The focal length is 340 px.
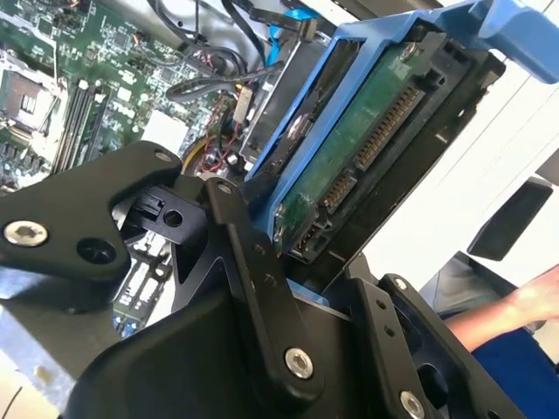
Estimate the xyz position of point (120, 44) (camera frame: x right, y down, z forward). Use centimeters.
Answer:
(-17.6, -18.6, 37.9)

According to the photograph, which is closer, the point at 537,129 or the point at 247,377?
the point at 247,377

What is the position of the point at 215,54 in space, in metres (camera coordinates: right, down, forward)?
(-0.073, -0.177, 0.383)

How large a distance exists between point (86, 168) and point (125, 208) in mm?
13

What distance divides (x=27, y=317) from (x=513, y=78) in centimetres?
51.1

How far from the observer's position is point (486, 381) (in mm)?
89

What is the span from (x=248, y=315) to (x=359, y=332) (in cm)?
3.3

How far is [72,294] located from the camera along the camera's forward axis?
0.060 m

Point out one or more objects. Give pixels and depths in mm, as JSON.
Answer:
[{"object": "disk", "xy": [367, 148], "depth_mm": 99}]

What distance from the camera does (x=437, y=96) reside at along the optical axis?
0.090 metres

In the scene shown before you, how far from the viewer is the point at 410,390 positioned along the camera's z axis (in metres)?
0.072

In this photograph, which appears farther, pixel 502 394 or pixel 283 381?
pixel 502 394

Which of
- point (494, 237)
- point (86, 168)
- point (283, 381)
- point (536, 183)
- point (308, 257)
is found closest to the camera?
point (283, 381)

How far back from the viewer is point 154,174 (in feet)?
0.302

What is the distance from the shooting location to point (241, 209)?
10.1 centimetres

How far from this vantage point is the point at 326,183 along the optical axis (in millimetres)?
107

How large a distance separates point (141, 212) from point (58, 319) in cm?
4.3

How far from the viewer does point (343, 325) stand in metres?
0.091
